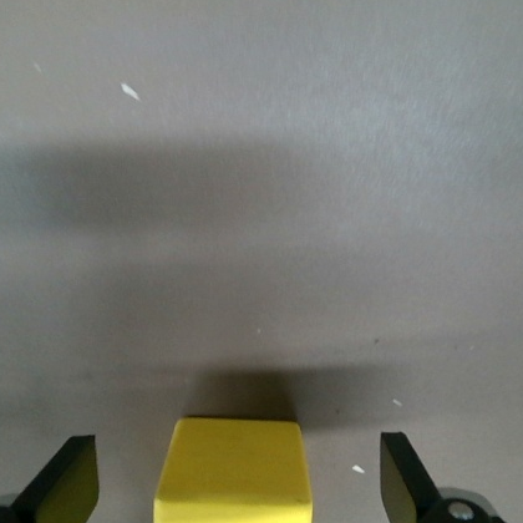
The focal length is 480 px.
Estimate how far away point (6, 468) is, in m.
0.192
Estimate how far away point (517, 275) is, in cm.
18.2
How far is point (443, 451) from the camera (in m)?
0.197
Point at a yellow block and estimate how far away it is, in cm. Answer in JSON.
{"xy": [233, 491], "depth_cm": 15.2}
